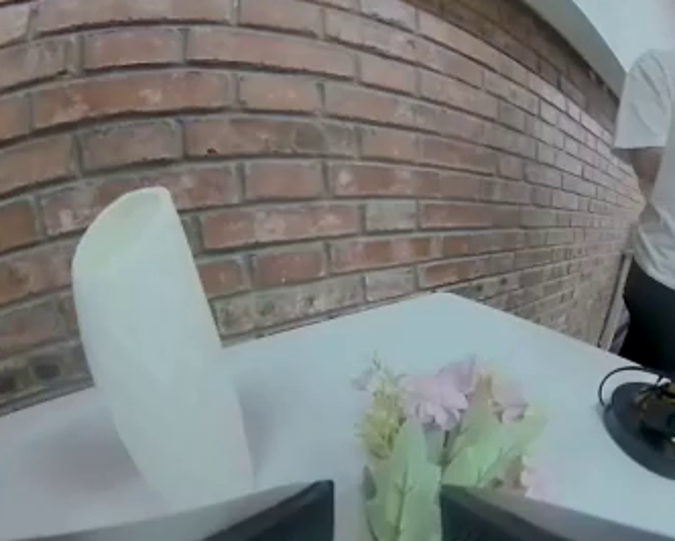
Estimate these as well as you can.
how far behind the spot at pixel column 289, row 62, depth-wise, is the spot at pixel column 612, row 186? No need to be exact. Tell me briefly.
That's about 630 mm.

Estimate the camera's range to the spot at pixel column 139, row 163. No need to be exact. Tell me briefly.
Depth: 337 mm.

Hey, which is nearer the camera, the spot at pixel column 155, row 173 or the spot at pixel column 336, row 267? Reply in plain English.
The spot at pixel column 155, row 173, by the look of it.

